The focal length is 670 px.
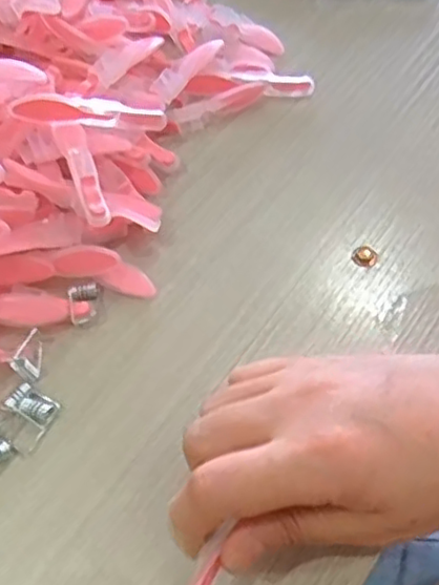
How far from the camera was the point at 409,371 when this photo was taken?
24.2cm

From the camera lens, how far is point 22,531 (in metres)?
0.274

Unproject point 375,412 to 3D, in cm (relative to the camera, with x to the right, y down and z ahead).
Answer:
(5.2, 4.0, 22.1)

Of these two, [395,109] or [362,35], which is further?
[362,35]

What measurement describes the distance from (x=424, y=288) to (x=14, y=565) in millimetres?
212

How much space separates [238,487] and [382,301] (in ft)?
0.438

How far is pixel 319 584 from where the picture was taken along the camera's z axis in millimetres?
251

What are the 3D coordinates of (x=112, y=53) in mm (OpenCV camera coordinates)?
(-62, -140, 396)

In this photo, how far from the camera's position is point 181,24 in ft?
1.368

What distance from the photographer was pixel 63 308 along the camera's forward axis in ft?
1.057

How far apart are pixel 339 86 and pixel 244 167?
0.082m

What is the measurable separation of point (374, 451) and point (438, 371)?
49mm

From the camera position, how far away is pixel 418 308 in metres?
0.307

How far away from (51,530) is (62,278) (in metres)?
0.117

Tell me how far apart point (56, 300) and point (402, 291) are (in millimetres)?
163

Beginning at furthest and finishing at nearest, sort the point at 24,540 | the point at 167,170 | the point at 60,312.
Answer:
the point at 167,170 → the point at 60,312 → the point at 24,540

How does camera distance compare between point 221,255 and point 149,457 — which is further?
point 221,255

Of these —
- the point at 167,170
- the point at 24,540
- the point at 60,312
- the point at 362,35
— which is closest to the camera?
the point at 24,540

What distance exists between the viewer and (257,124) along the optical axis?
38.5 cm

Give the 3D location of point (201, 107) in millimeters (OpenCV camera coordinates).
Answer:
(-10, -104, 381)

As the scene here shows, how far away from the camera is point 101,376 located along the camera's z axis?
12.16 inches

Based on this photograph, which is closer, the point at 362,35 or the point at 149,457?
the point at 149,457

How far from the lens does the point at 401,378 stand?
0.238m
